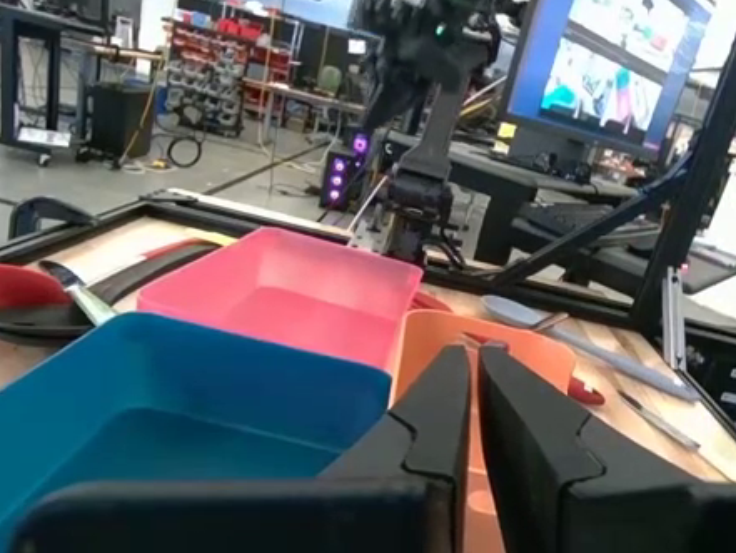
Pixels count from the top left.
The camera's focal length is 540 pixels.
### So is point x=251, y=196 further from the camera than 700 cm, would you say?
nope

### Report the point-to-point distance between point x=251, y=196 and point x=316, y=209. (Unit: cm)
37.6

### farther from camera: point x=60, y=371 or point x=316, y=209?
point x=316, y=209

